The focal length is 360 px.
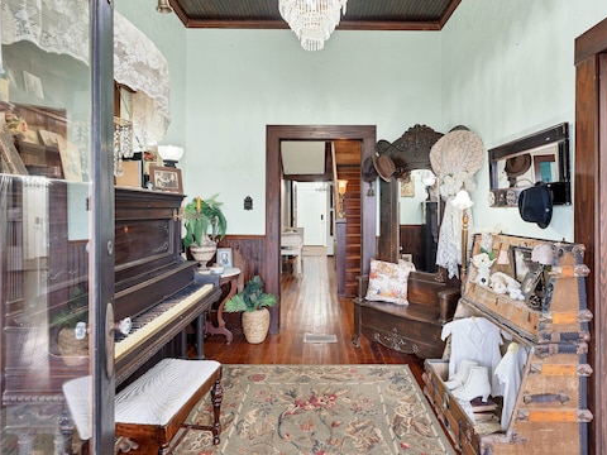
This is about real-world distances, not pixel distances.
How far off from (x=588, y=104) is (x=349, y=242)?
15.0ft

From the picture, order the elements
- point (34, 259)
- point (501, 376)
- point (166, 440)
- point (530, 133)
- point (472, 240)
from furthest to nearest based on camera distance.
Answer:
point (472, 240)
point (530, 133)
point (501, 376)
point (166, 440)
point (34, 259)

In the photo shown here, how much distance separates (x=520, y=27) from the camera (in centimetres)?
234

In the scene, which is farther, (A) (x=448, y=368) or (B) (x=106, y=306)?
(A) (x=448, y=368)

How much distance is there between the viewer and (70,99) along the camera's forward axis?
1328 millimetres

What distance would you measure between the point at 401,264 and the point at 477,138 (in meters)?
1.38

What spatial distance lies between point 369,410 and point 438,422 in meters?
0.44

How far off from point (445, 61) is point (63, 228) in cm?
402

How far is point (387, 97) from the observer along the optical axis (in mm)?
4110

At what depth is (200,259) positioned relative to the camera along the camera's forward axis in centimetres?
318

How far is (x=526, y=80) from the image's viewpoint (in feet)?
7.51

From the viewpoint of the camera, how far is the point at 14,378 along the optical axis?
125cm

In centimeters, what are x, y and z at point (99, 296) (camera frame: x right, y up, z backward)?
(-60, -20, -109)

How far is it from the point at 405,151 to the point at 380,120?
20.7 inches

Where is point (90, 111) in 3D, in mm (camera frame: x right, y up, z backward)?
(-638, 349, -1112)

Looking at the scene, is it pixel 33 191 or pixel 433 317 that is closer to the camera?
pixel 33 191

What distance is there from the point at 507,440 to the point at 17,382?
6.70 ft

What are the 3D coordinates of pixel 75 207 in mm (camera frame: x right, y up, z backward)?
(-811, 71, -1322)

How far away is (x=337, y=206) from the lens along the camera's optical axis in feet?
23.0

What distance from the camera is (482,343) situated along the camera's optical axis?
2.43 m

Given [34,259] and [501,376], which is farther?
[501,376]

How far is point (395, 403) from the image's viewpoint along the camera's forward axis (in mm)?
2519

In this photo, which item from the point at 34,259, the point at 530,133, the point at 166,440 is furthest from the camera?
the point at 530,133
